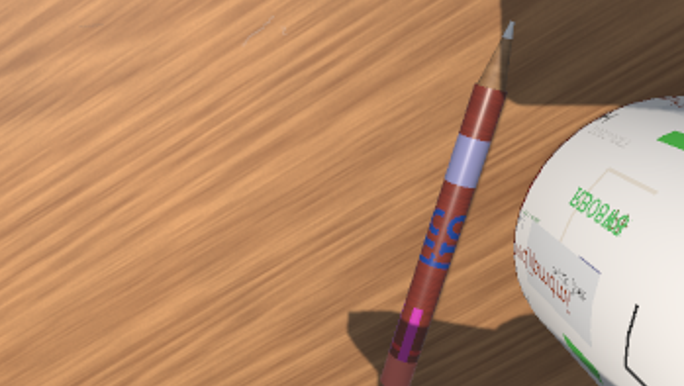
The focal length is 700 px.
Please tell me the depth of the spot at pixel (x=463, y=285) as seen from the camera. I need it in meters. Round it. 0.20
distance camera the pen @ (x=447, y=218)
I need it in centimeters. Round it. 19
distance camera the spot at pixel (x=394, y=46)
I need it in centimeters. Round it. 18
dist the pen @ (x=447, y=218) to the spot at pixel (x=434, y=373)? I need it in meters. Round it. 0.05
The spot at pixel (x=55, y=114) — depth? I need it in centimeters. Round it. 17
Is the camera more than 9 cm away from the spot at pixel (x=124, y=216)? yes
